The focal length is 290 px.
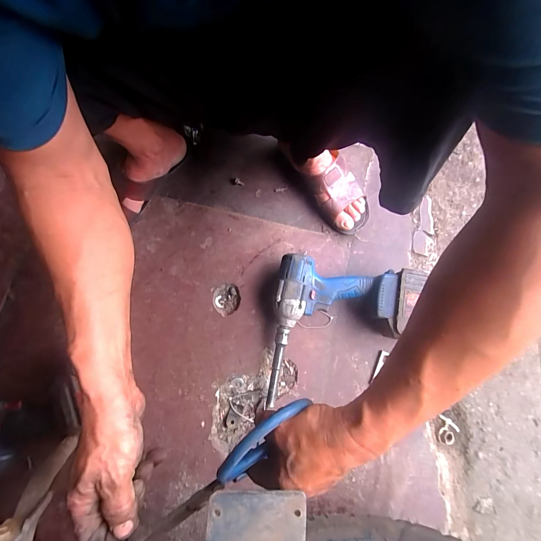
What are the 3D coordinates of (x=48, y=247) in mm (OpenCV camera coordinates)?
(-199, -21, 263)

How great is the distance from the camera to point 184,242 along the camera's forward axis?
0.559 meters

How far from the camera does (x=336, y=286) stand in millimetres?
497

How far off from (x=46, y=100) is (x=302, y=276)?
37.2cm

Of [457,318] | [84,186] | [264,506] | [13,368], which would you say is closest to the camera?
[457,318]

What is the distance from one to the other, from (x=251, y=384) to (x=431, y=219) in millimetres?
467

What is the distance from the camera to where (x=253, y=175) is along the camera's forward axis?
58.8 cm

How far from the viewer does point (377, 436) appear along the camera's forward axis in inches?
8.52

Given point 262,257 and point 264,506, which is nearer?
point 264,506

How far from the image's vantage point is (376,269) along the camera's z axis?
550 millimetres

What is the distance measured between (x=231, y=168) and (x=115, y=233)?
1.142 ft

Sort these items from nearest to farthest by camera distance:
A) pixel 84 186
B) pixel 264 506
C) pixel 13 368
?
pixel 264 506 → pixel 84 186 → pixel 13 368

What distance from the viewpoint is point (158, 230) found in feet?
1.840

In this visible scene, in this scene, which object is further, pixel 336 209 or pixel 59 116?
pixel 336 209

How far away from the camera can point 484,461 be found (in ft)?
1.658

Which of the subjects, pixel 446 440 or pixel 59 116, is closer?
pixel 59 116

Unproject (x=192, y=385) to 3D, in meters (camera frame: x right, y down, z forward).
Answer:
(-0.135, 0.199, 0.508)

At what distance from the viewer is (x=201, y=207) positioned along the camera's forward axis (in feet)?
1.880

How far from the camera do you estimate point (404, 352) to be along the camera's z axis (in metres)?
0.222

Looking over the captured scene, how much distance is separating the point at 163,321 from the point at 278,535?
37.9cm

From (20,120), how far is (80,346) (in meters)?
0.187

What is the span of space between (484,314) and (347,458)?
0.148 meters

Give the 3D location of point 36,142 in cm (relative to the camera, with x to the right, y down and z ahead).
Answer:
(-18.2, -10.0, 22.8)
